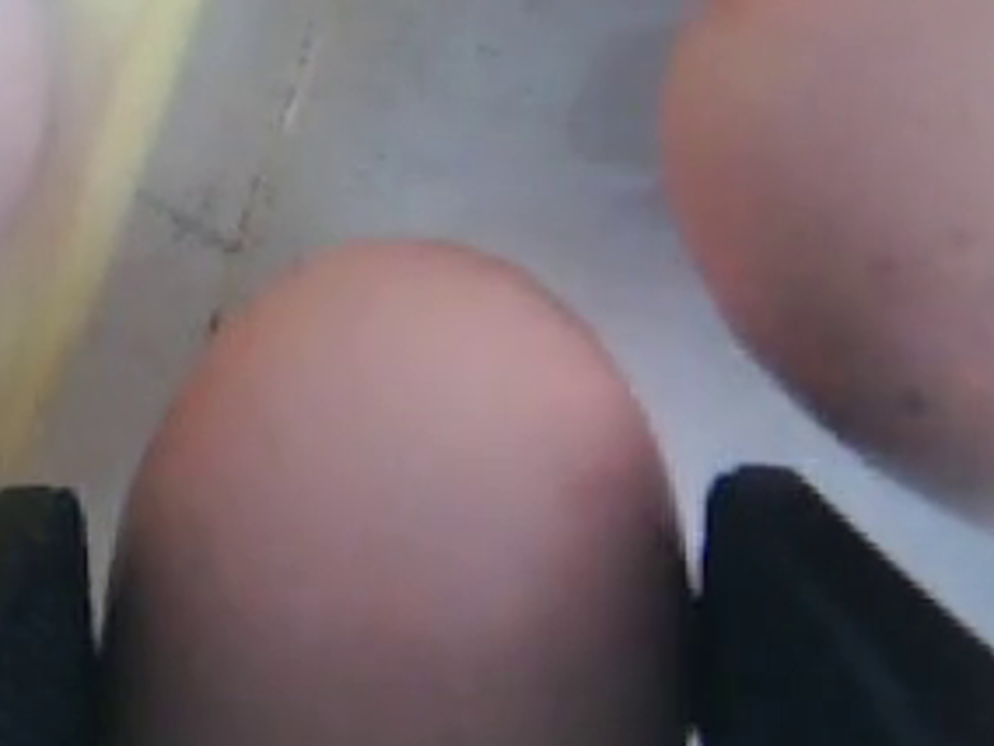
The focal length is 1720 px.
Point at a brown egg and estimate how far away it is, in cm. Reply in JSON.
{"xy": [393, 649], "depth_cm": 9.9}
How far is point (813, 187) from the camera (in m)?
0.108
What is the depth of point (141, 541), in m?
0.111
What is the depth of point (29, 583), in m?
0.102
